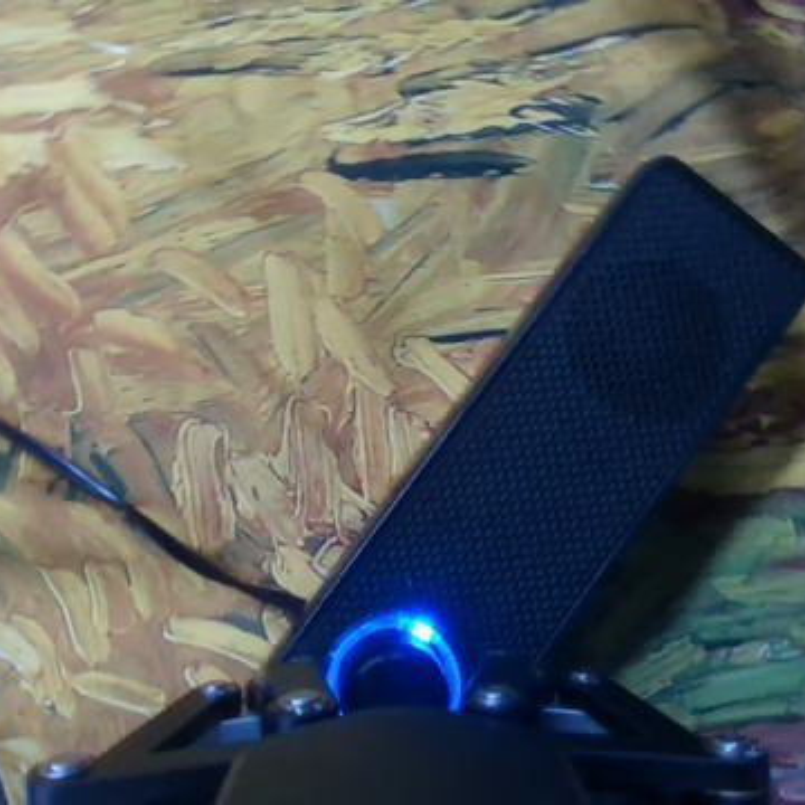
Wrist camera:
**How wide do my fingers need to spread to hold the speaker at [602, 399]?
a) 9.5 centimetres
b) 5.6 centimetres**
b)

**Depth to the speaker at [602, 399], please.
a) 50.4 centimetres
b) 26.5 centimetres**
b)

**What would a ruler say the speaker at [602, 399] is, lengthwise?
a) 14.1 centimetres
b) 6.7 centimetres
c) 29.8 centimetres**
a)

